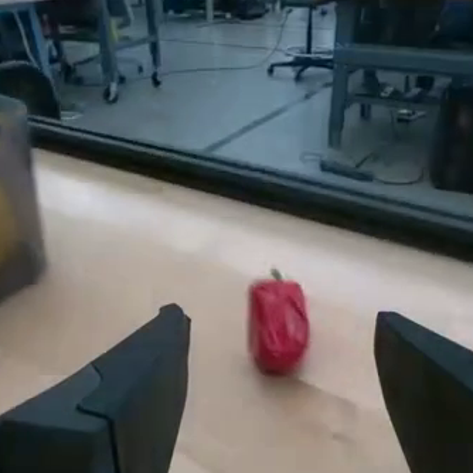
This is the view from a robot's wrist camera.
1. Compute the depth of the red pepper in camera coordinates. No need to be exact.
The camera is separated from the red pepper by 0.18 metres.
